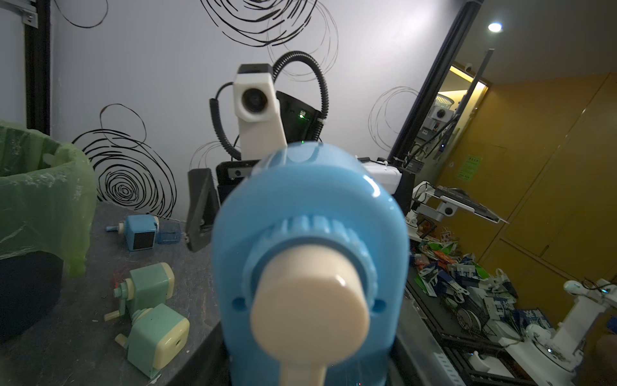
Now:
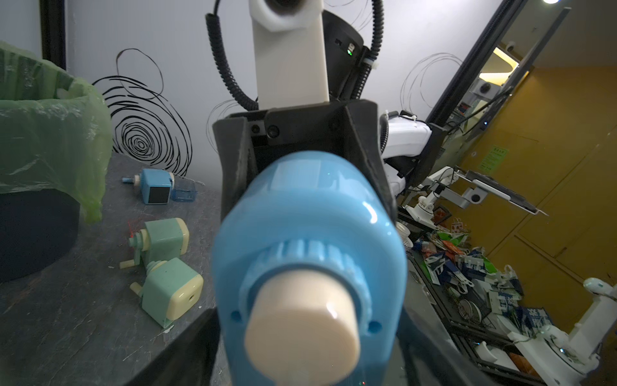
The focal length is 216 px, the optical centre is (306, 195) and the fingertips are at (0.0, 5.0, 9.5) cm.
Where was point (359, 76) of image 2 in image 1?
[314, 130]
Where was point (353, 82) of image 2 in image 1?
[311, 134]
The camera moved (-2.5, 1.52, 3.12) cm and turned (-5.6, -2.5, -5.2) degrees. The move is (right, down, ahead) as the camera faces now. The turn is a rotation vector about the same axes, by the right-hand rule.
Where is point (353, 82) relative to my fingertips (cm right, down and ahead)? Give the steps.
Match in image 1: (311, 134)
Lens distortion: small
With the camera's turn undone = (311, 134) rotated by (5.6, 2.5, 5.2) degrees = (327, 111)
Shift in y = 111 − 82 = 29 px
Pixels from centre = 111 − 195 = -84 px
Depth = (focal length × move down − pixels from centre × move ahead) / shift = (216 × 1.52 − (-84) × 3.12) / 29 = (328.32 − (-262.08)) / 29 = 590.4 / 29 = 20.4 cm
Right of the camera ≈ 4.4 cm
Down from the camera ≈ -10.0 cm
From the fingertips = (right, down, depth) − fingertips = (4.4, -10.0, 20.4) − (0.0, 5.0, 9.5) = (4.4, -15.0, 10.9) cm
Between the fingers? no
